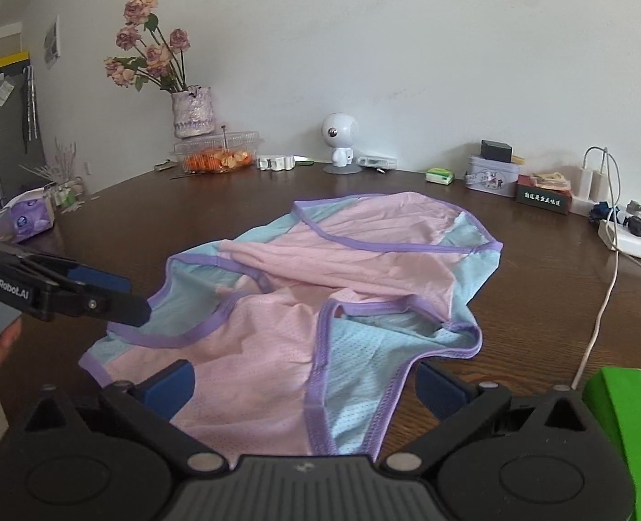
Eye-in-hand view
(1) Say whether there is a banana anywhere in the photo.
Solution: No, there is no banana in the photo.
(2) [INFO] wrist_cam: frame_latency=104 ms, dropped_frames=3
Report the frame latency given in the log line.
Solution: The frame latency is 104 ms.
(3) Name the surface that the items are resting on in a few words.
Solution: A dark brown wooden table.
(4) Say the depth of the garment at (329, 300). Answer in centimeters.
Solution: 26.5
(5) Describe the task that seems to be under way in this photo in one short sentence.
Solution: A robot seems to be handling or folding a piece of clothing.
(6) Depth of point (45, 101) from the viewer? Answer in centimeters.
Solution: 176.7
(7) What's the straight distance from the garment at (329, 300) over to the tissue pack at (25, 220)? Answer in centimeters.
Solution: 69.0
